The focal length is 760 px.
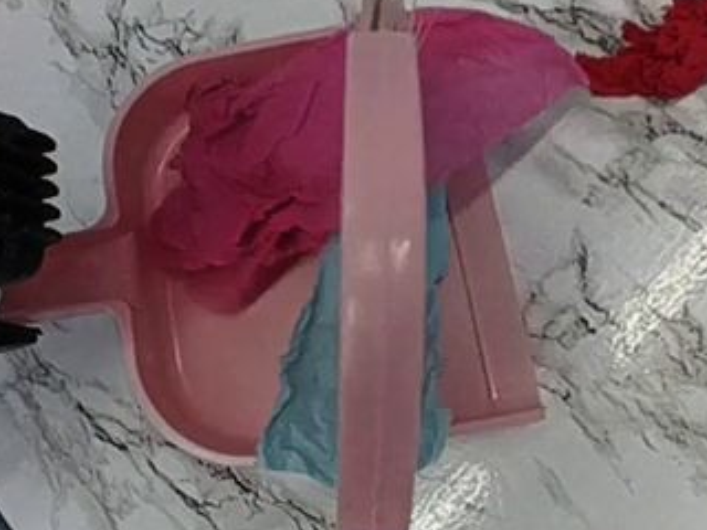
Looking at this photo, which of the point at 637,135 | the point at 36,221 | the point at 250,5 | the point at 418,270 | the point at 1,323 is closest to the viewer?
the point at 418,270

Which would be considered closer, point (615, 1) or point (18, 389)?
point (615, 1)

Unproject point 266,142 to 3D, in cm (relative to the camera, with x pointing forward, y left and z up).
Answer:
(21.7, 2.5, 3.5)

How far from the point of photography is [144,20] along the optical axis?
306 mm

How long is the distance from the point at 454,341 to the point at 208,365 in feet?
0.267

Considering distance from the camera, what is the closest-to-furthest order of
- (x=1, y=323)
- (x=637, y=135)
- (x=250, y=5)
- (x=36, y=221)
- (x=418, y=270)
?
(x=418, y=270), (x=36, y=221), (x=1, y=323), (x=637, y=135), (x=250, y=5)

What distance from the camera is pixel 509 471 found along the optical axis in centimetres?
24.6

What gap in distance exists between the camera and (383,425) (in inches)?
3.41

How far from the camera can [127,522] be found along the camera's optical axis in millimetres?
286

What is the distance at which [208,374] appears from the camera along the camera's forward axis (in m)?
0.249

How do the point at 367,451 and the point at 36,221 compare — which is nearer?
the point at 367,451

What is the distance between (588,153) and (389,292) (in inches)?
7.24

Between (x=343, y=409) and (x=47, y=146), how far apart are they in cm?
9.6

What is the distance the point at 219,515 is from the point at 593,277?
0.161 meters

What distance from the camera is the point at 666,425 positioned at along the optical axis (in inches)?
9.14

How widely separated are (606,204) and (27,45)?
26.4cm

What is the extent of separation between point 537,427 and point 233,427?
0.330 feet

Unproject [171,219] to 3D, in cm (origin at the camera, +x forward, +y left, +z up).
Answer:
(24.7, 6.0, 1.5)

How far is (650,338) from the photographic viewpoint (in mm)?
237

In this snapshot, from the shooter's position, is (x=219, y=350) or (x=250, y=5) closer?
(x=219, y=350)

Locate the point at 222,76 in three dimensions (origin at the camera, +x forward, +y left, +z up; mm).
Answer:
(251, 44, 64)

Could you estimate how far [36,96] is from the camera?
320 mm

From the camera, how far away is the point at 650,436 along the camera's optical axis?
0.766ft
